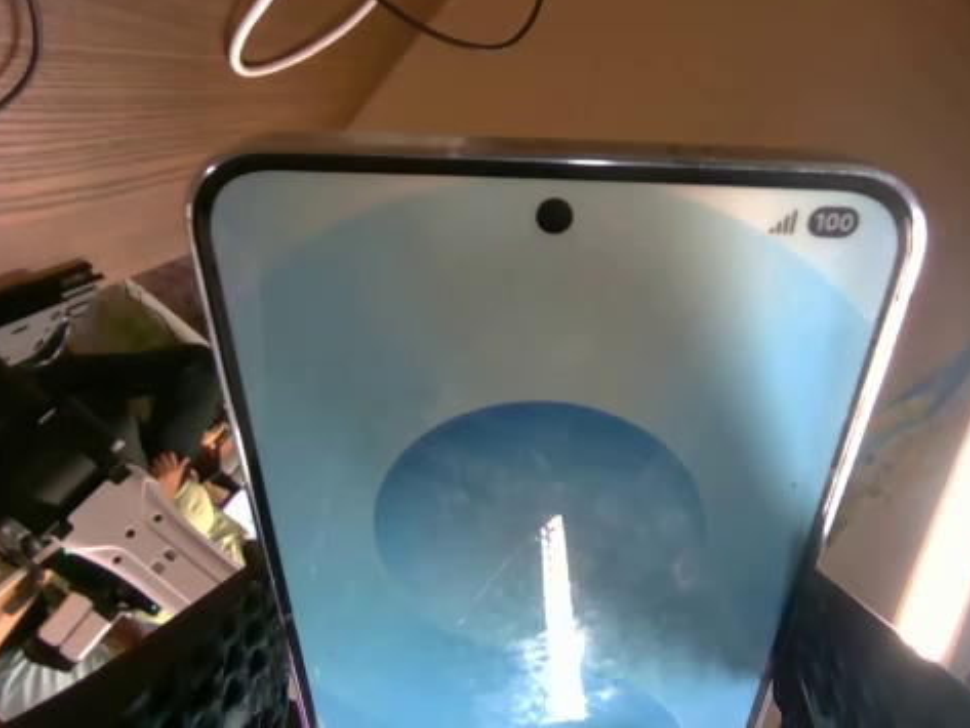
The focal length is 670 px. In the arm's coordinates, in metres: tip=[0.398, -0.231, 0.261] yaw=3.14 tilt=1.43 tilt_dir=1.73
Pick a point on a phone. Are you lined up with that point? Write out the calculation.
Phone: at (550, 339)
Spot straight below the gripper: (529, 596)
Offset right in the image ≈ 0.032 m
Offset up in the image ≈ 0.014 m
Image right, in the arm's axes = (cos(yaw), sin(yaw)) = (cos(3.14), sin(3.14)) = (-1.000, 0.002)
Image up, in the arm's axes = (-sin(yaw), cos(yaw)) = (-0.002, -1.000)
Move = offset right × image right + offset up × image up = 0.032 × (-1.000, 0.002) + 0.014 × (-0.002, -1.000) = (-0.032, -0.014) m
Target = tip + move = (0.398, -0.231) + (-0.032, -0.014) = (0.366, -0.245) m
Distance to move = √((-0.032)² + (-0.014)²) = 0.035 m
Lined up (within 0.02 m)? 0.035 ≥ 0.02, so no
